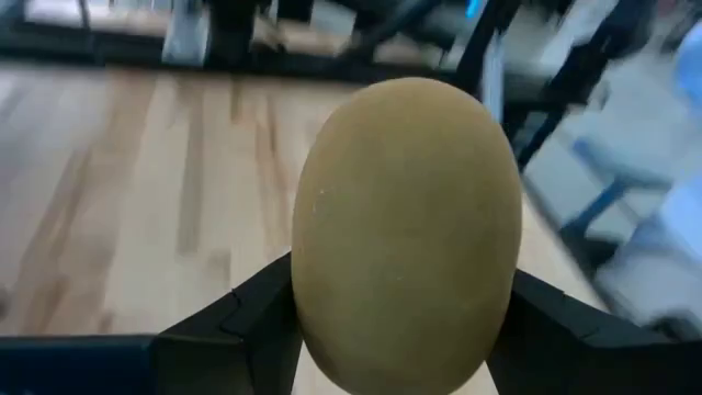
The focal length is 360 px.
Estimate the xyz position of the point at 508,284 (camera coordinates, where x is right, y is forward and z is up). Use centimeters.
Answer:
(3.3, 7.5, -1.8)

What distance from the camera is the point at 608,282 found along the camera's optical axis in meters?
0.385

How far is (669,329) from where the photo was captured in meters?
0.305

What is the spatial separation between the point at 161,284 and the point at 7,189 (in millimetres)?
164

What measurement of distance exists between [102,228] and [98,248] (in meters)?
0.019

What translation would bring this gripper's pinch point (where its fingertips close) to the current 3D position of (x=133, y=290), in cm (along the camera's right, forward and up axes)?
(-17.8, 15.8, -4.9)

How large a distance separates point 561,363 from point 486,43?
55.0cm

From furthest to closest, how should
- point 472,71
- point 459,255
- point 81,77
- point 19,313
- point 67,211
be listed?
point 472,71, point 81,77, point 67,211, point 19,313, point 459,255

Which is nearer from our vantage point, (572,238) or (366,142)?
(366,142)

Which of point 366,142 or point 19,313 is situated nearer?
point 366,142

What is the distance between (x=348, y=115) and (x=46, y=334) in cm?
28.4

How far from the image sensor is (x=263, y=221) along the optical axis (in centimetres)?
33.8

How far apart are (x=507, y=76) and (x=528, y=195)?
29.2cm

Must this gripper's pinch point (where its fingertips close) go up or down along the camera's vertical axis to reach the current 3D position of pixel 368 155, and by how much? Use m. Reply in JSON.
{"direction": "up", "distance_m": 0.027}

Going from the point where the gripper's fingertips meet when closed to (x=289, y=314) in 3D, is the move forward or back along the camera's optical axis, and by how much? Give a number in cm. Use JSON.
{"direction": "back", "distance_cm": 2.9}

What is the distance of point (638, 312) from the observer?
367mm

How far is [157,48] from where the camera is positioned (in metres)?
0.459

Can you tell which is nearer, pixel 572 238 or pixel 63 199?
pixel 63 199

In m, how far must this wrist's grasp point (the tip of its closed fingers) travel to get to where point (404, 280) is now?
0.045

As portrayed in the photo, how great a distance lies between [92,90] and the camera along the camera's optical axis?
1.312ft

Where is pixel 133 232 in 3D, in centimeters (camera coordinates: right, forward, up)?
(-18.7, 29.8, -2.6)

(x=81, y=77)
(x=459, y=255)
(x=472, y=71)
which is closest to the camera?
(x=459, y=255)

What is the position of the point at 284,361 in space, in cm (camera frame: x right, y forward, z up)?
(-1.6, 8.0, -3.6)

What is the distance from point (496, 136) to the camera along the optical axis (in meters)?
0.068

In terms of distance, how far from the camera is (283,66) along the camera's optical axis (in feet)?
1.614

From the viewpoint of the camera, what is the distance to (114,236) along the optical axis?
29.2 cm

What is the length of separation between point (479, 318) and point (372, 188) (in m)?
0.033
